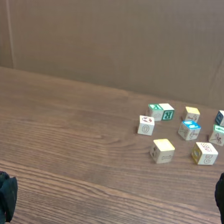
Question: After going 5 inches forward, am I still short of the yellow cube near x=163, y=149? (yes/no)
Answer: Yes.

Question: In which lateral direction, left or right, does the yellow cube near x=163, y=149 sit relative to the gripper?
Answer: Right.

